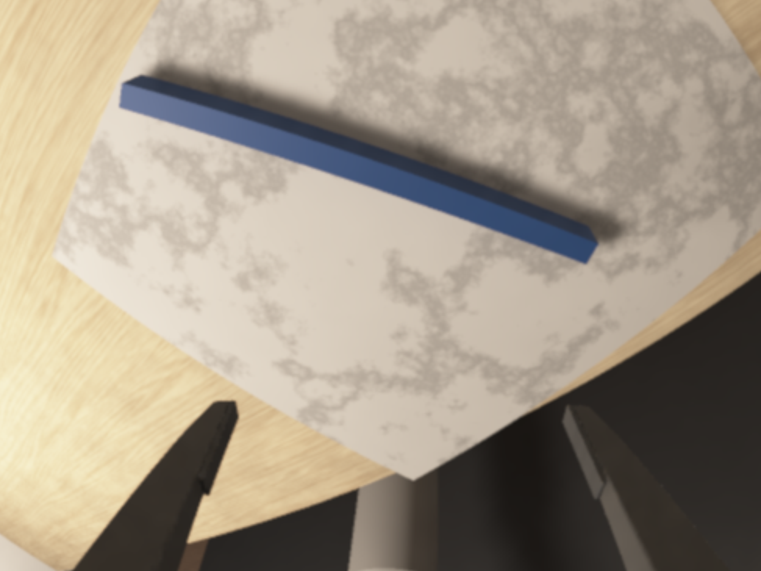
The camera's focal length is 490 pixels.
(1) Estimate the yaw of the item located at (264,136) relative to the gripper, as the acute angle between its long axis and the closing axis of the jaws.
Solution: 18 deg
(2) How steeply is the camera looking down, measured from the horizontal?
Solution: 54 deg
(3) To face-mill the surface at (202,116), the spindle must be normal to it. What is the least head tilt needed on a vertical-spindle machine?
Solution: 1 deg
